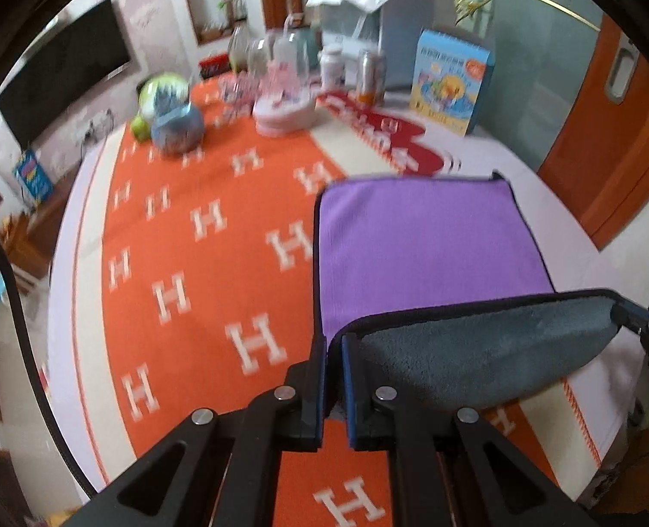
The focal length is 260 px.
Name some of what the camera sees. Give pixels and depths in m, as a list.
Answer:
- purple towel [420,242]: 0.276 m
- blue box [450,87]: 0.342 m

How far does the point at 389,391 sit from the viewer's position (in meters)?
0.07

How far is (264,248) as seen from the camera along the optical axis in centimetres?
28.7

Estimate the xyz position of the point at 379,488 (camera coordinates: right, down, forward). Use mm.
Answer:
(47, 193, 161)

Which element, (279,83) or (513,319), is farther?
(279,83)

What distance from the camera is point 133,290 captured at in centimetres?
26.9

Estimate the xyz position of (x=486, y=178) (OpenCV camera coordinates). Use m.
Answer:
(0.238, -0.128, 0.322)

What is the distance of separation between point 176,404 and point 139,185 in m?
0.38

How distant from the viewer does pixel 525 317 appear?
0.13 m

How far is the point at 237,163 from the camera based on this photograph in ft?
1.20

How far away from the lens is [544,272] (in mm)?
250

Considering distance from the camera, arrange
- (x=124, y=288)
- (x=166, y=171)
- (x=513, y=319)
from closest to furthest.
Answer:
(x=513, y=319), (x=124, y=288), (x=166, y=171)

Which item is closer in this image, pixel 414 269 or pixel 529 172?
pixel 414 269

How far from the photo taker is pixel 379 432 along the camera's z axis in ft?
0.19

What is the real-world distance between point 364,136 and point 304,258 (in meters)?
0.24

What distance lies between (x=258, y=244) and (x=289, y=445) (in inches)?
9.84

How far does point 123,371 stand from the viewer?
0.718 ft

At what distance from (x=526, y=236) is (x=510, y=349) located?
0.743ft
